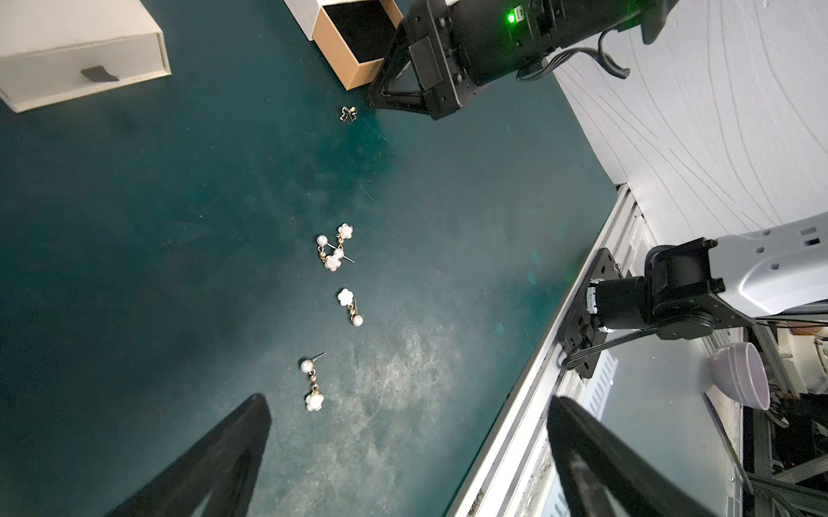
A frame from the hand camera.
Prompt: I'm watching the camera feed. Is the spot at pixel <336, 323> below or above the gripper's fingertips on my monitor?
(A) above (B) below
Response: A

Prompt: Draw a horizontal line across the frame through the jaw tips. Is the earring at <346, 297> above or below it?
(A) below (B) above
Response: B

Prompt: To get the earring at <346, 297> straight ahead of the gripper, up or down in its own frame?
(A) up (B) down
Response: B

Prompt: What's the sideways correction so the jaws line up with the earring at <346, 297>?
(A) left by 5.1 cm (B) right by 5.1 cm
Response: A

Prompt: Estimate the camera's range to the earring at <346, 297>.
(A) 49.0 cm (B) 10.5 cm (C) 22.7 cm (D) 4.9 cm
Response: C

